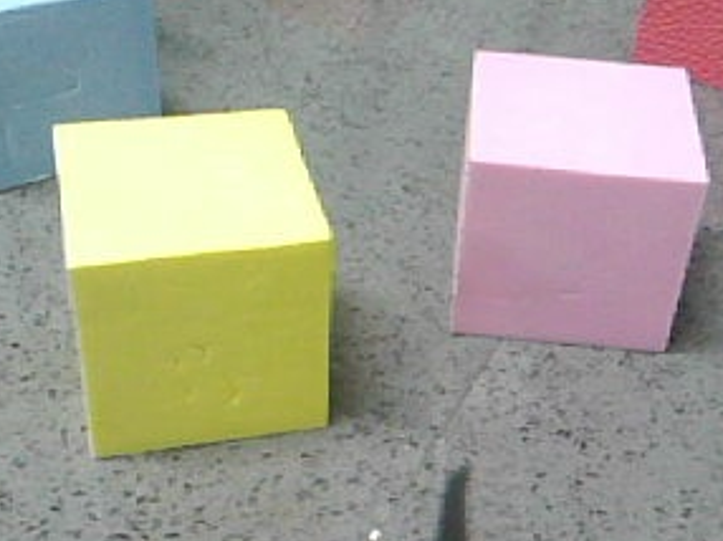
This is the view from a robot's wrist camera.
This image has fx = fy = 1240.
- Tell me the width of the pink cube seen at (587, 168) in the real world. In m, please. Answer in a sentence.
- The physical width of the pink cube seen at (587, 168) comes out to 0.061 meters.
